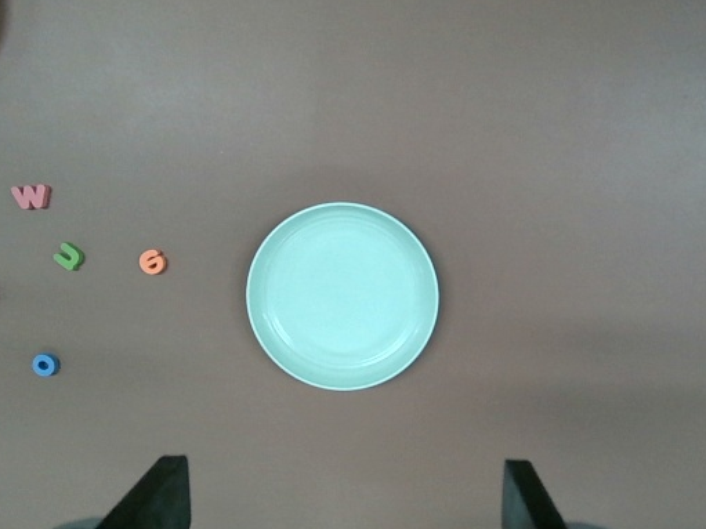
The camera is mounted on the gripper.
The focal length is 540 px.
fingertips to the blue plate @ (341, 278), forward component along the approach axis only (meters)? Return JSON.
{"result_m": 0.410}
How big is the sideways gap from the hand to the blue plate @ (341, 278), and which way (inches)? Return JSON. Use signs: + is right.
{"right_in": -1.3}
